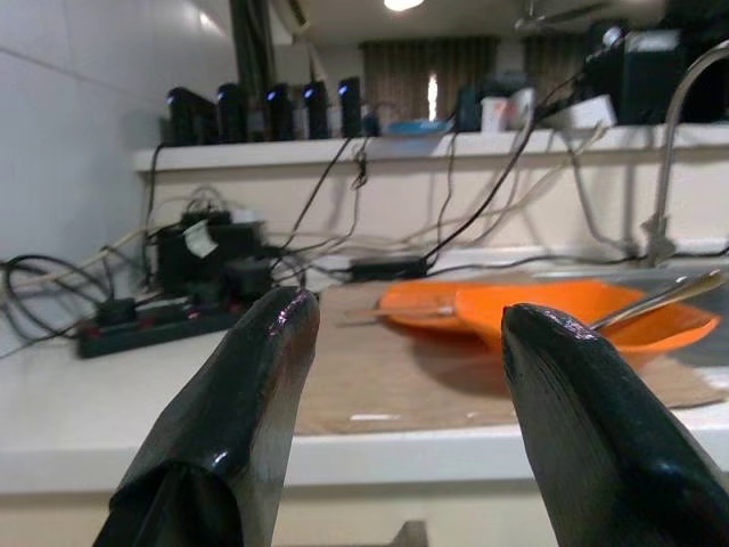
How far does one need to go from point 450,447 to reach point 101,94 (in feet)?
2.37

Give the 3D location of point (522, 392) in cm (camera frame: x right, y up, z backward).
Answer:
(3.1, -2.4, -9.3)

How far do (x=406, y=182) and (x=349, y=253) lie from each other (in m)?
0.16

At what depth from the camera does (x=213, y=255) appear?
0.72 m

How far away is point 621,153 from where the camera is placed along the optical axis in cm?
80.9

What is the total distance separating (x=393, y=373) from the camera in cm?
43.5

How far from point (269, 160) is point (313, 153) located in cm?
7.8

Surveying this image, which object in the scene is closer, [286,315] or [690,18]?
[286,315]

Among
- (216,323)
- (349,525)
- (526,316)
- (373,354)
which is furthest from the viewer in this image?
(216,323)

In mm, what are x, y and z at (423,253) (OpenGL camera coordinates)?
(100, 36, -833)

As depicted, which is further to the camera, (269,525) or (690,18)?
(690,18)

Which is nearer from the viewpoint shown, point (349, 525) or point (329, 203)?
point (349, 525)

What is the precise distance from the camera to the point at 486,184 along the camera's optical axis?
0.82m

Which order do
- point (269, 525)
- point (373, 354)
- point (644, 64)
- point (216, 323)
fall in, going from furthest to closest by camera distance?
point (644, 64) → point (216, 323) → point (373, 354) → point (269, 525)

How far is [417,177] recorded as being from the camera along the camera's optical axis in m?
0.81

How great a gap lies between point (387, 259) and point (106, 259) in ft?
1.44

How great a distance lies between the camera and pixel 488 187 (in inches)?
32.19

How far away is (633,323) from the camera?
1.328 feet

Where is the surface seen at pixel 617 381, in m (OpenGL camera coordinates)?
(0.037, -0.016, -0.067)

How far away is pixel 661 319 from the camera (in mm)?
390

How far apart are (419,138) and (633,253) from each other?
0.44m

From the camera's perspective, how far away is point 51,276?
0.57 meters

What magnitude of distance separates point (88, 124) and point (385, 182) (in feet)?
1.53
